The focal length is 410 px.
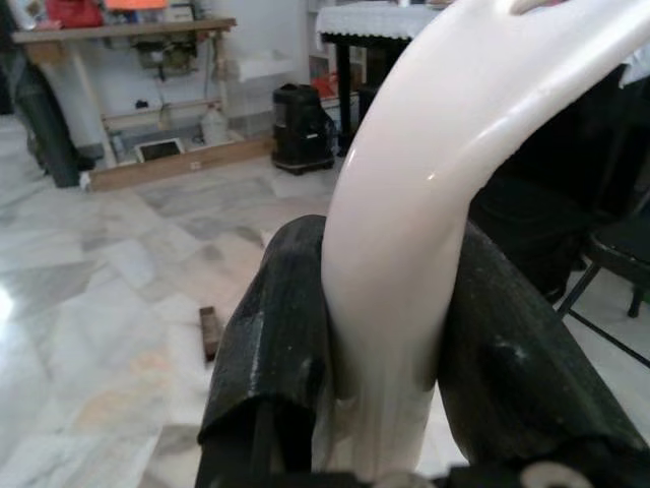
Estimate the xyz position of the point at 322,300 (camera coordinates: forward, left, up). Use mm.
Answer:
(65, 0, -10)

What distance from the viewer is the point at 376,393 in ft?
0.232

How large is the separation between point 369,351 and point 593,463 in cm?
4.2

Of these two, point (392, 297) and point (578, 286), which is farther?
point (578, 286)

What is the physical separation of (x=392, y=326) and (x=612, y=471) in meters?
0.044

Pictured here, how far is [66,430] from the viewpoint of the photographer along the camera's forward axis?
0.933 metres

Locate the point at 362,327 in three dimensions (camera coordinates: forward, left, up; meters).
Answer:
(0.062, -0.006, -0.014)

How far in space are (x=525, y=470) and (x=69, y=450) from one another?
1.097m

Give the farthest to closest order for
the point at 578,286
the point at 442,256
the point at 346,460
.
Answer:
1. the point at 578,286
2. the point at 346,460
3. the point at 442,256

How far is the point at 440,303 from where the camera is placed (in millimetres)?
62

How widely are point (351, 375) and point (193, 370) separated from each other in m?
1.093

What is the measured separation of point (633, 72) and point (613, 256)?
0.473 meters

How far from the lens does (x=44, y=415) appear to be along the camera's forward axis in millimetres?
968

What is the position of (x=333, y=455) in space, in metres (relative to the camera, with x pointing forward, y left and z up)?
(0.080, -0.002, -0.043)

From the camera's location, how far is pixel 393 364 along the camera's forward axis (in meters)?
0.066

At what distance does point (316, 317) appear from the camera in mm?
62

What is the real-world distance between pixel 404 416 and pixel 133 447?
1016mm

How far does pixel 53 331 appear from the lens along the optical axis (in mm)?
1205

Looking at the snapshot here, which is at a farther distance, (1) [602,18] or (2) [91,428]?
(2) [91,428]

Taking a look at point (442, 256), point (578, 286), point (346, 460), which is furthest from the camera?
point (578, 286)

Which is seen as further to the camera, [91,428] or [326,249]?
[91,428]

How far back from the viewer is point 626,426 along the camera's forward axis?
7.0 cm

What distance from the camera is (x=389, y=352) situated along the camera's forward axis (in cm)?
6.5
